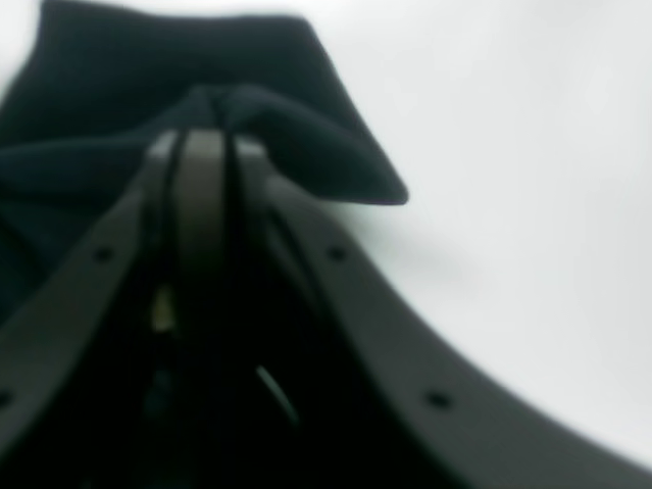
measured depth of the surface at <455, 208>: 21.7 cm
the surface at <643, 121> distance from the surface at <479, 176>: 5.5 cm
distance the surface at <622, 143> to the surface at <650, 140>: 0.8 cm
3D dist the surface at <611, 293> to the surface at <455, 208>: 5.7 cm
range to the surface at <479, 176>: 21.6 cm
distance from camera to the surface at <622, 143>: 21.2 cm
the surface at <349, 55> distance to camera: 21.8 cm
